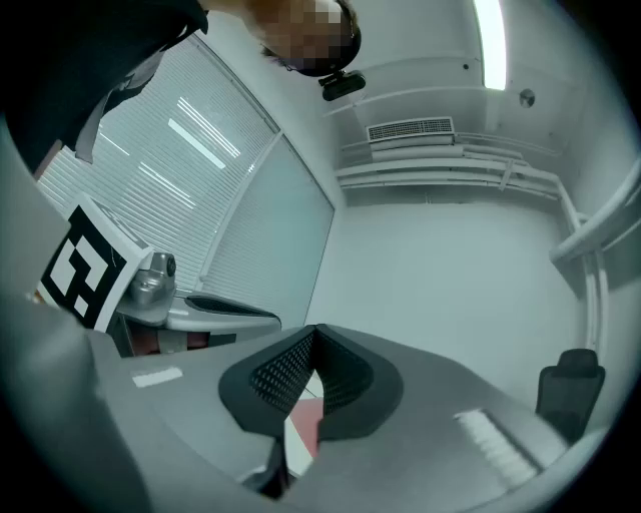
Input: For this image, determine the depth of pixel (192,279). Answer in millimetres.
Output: 610 mm.
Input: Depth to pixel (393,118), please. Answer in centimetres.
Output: 129.9 cm.
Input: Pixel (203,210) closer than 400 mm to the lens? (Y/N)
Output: N.
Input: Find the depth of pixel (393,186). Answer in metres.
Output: 1.798 m.
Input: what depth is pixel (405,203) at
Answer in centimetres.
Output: 163.8 cm.
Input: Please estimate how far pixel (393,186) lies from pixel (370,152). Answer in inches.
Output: 24.6 in.
